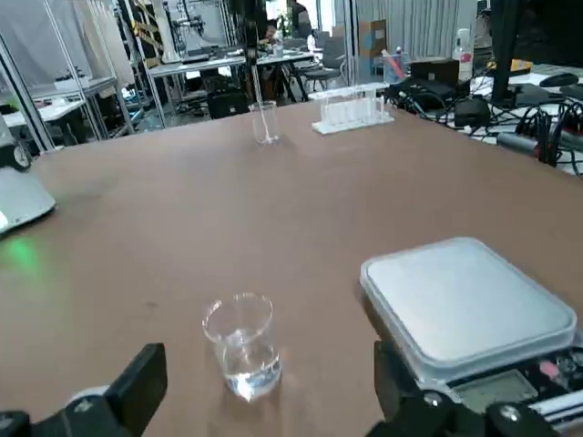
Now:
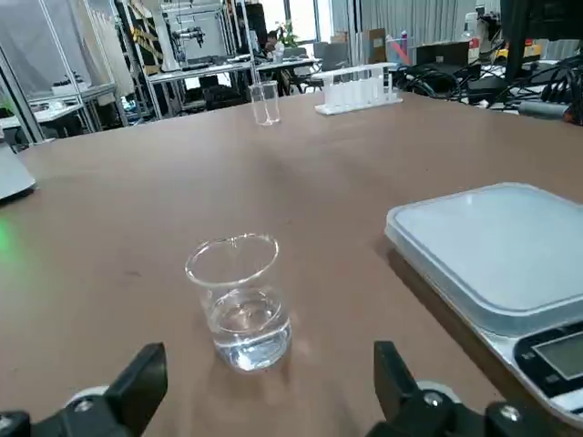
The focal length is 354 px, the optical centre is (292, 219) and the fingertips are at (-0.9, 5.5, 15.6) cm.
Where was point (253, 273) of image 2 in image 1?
[254, 331]
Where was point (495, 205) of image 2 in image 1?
[448, 262]
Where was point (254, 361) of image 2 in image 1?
[253, 389]
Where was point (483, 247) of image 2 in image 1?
[430, 304]
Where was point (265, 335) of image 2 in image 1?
[262, 369]
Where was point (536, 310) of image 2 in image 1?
[456, 363]
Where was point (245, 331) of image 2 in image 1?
[247, 367]
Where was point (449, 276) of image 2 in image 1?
[400, 330]
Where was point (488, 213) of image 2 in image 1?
[442, 270]
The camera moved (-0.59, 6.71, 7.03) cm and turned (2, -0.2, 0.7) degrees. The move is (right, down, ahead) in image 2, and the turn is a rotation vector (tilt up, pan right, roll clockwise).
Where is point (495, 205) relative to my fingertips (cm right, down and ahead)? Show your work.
Match in image 1: (448, 262)
Lens distortion: small
With the camera's turn undone = (448, 262) rotated by (-2, 0.2, -0.7) degrees = (451, 273)
Shift in y = 273 - 205 = 68 px
Pixels from centre = 273 - 219 = 54 px
Depth = (focal length · move down - pixels from centre · move ahead) / shift = (354 · 6.71 - 54 · 7.03) / 68 = (2375.34 - 379.62) / 68 = 1995.72 / 68 = 29.3 cm
Right of the camera = (x - centre x) · depth / focal length = (495 - 292) · 29.3 / 354 = 16.8 cm
Down from the camera = (y - centre y) · depth / focal length = (205 - 219) · 29.3 / 354 = -1.2 cm
Offset = (right, down, depth) - fingertips = (16.8, -1.2, 29.3) - (-0.9, 5.5, 15.6) = (17.7, -6.7, 13.7) cm
Would closing now pinch that exact spot? no
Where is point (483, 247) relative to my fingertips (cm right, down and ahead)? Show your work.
Match in image 1: (430, 304)
Lens distortion: small
With the camera's turn undone = (430, 304) rotated by (-2, 0.2, -0.7) degrees = (434, 316)
Shift in y = 316 - 247 = 69 px
Pixels from centre = 316 - 219 = 97 px
Depth = (focal length · move down - pixels from centre · move ahead) / shift = (354 · 6.71 - 97 · 7.03) / 69 = (2375.34 - 681.91) / 69 = 1693.43 / 69 = 24.5 cm
Right of the camera = (x - centre x) · depth / focal length = (483 - 292) · 24.5 / 354 = 13.2 cm
Down from the camera = (y - centre y) · depth / focal length = (247 - 219) · 24.5 / 354 = 1.9 cm
Offset = (right, down, depth) - fingertips = (13.2, 1.9, 24.5) - (-0.9, 5.5, 15.6) = (14.1, -3.6, 8.9) cm
Would closing now pinch that exact spot? no
